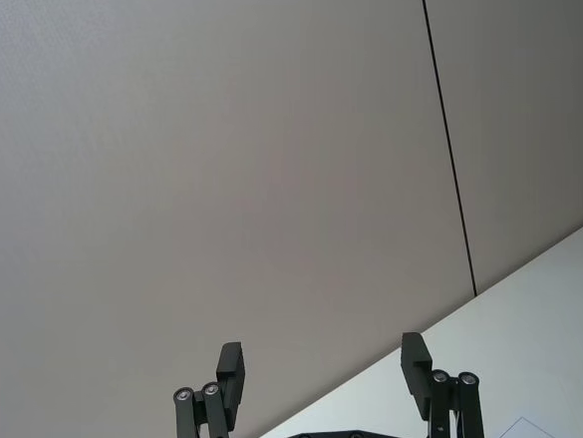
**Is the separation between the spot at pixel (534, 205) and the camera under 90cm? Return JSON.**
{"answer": true}

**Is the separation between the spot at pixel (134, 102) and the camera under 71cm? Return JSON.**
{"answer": true}

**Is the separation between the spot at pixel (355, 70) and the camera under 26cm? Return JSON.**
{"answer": false}

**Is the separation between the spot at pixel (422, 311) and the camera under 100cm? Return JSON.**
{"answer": true}

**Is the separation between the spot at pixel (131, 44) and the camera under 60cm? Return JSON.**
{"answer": true}

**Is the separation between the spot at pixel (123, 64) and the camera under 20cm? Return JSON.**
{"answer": false}

